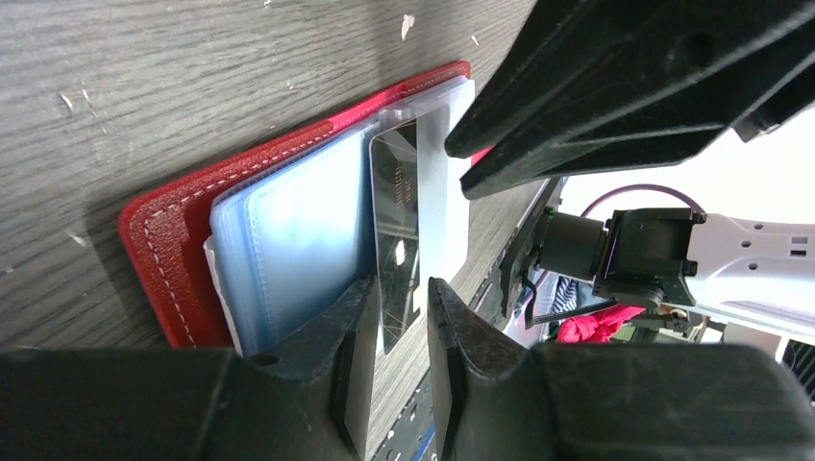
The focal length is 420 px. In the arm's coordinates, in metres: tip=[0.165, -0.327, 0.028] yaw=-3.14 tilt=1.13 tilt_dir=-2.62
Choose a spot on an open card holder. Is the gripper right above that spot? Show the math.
Open card holder: pixel (163, 240)
Going straight down, the gripper lands at: (394, 281)
Offset right in the picture ≈ -0.072 m
Offset up in the picture ≈ 0.043 m
Picture right, in the arm's axes = (cos(yaw), sin(yaw)) = (cos(-3.14), sin(-3.14)) = (-1.000, -0.002)
Picture up, in the arm's axes = (-sin(yaw), cos(yaw)) = (0.002, -1.000)
Move = offset right · picture right + offset up · picture up = -0.072 · (-1.000, -0.002) + 0.043 · (0.002, -1.000) = (0.072, -0.043) m
New position = tip + move = (0.165, -0.327) + (0.072, -0.043) = (0.237, -0.370) m
Distance to move = √(0.072² + (-0.043)²) = 0.084 m
Lined up (within 0.02 m)? 0.084 ≥ 0.02, so no
